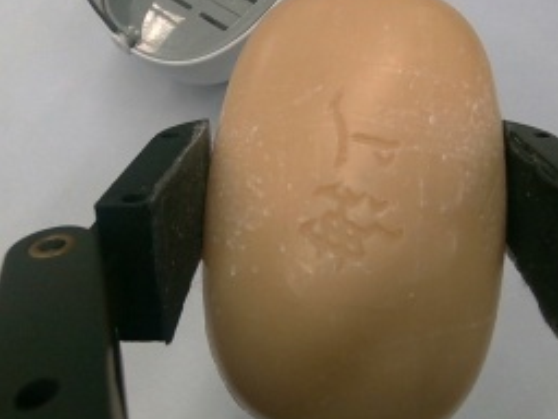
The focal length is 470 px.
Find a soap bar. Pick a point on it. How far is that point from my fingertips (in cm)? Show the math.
Where the fingertips would meet: pixel (341, 145), depth ≈ 10.8 cm
Soap bar: pixel (356, 204), depth ≈ 7.9 cm
Forward = object depth − fingertip depth = 7.9 − 10.8 = -2.9 cm
Right of the fingertips ≈ 0.1 cm
Down from the fingertips ≈ 1.1 cm
Distance = √(forward² + right² + down²) = √((-2.9)² + 0.1² + 1.1²) = 3.1 cm
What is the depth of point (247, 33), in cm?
18.1
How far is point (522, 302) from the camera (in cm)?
19.9
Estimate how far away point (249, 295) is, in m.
0.081
